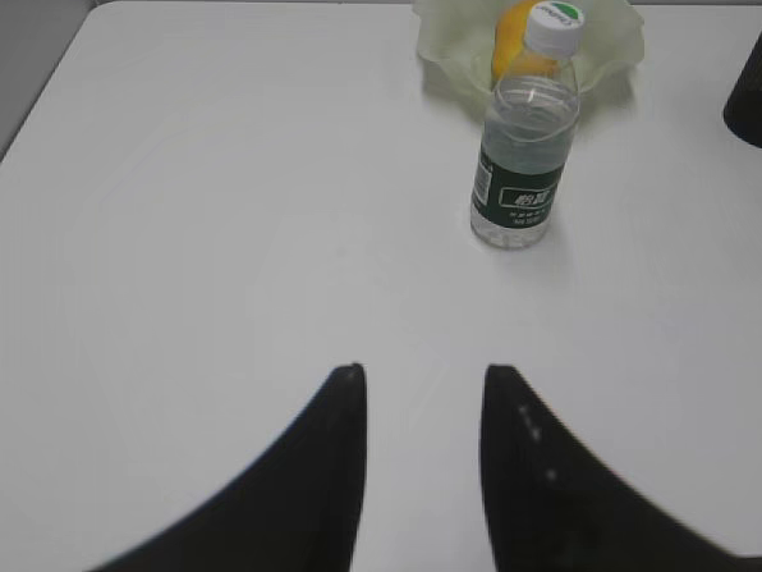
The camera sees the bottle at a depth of 37 cm.
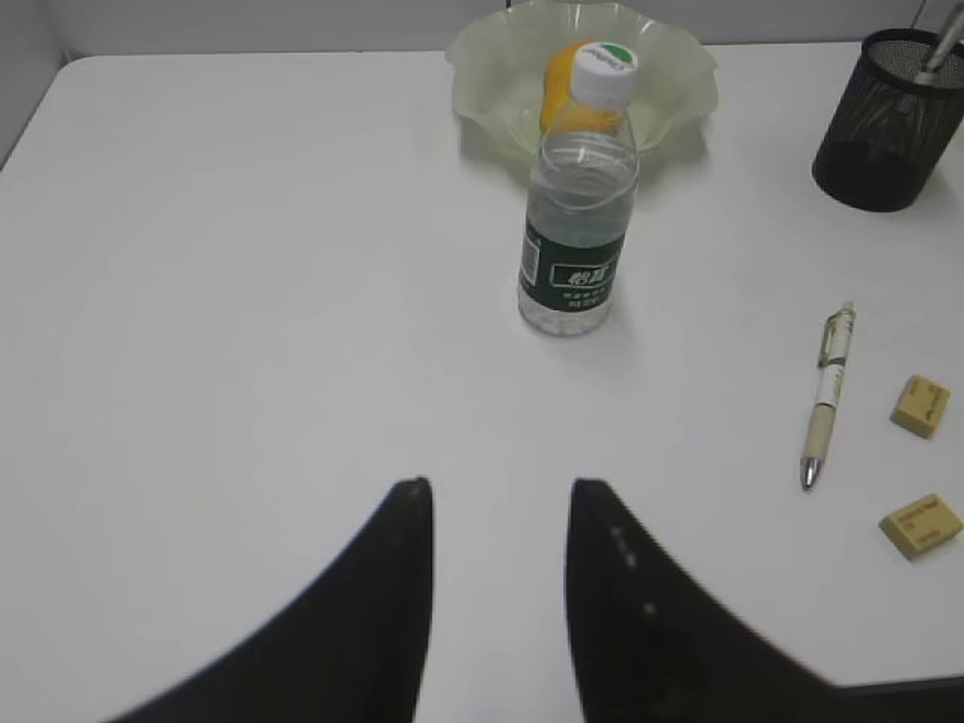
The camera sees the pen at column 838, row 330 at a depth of 45 cm.
